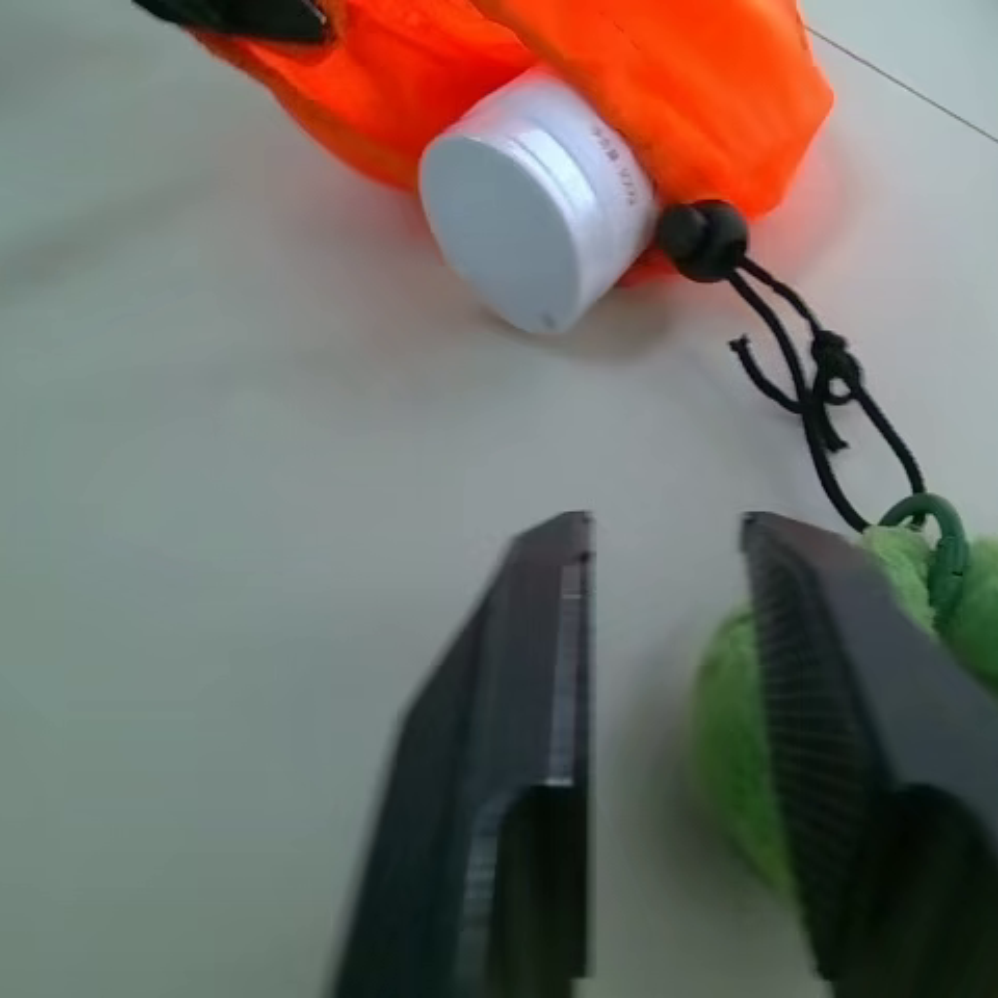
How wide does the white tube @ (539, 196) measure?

4.3 cm

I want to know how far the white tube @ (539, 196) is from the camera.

15.4 cm

